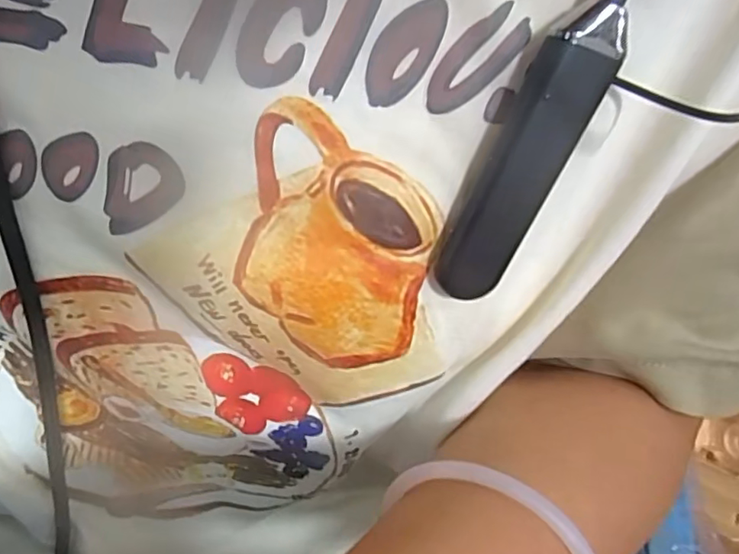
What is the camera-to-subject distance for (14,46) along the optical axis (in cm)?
12.9

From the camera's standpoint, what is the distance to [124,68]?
13.9cm

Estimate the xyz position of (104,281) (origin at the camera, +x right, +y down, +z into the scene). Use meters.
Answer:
(-0.079, 0.002, 0.157)

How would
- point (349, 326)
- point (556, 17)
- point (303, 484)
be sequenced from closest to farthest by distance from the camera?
point (556, 17) → point (349, 326) → point (303, 484)

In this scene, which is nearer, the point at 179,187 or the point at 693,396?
the point at 179,187

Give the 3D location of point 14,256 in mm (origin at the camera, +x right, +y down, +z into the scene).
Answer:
(-102, -6, 147)

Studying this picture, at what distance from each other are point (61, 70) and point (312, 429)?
136 mm

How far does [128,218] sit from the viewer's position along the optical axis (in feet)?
0.47

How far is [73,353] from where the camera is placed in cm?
17.4

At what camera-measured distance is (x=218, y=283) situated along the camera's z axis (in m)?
0.15

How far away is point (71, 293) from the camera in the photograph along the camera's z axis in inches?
6.17

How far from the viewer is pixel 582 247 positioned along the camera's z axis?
0.550ft

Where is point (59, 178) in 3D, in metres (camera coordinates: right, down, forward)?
(-0.081, -0.025, 0.138)

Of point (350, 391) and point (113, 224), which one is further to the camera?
point (350, 391)

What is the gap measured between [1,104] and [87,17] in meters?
0.03

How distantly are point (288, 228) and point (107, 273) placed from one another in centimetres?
5.6

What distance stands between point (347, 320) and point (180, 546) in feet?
0.53

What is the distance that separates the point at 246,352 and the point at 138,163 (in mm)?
67

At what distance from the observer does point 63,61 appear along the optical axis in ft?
0.44

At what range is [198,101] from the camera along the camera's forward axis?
0.14 meters

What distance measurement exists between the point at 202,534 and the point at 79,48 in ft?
0.69

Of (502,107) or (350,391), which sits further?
(350,391)

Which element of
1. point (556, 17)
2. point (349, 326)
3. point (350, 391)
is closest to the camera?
point (556, 17)
